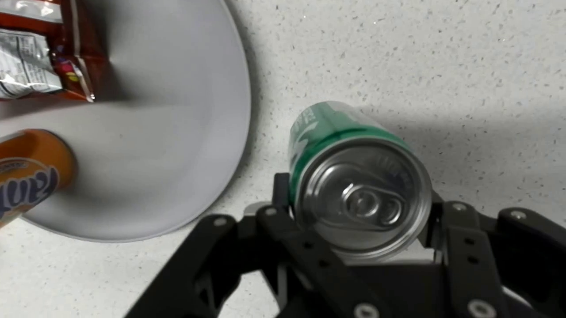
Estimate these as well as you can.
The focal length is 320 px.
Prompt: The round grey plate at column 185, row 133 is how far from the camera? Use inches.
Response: That's 10.3 in.

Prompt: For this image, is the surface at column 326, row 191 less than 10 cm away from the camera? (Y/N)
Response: N.

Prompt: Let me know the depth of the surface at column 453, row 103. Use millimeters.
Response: Around 243 mm.

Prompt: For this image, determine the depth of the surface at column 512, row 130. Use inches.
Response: 9.8 in from the camera.

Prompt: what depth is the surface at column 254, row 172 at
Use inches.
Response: It's 10.8 in away.

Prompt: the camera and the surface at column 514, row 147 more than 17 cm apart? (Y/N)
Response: Y.

